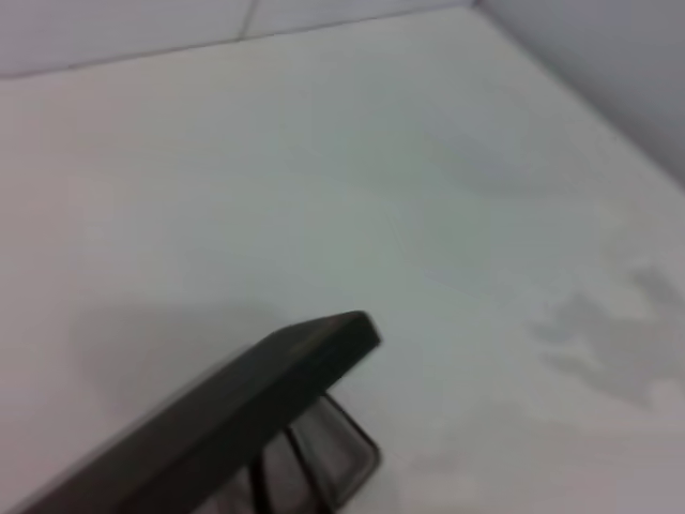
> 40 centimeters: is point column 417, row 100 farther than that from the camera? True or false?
true
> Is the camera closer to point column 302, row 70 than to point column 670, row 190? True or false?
true
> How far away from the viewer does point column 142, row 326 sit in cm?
~31.0 centimeters
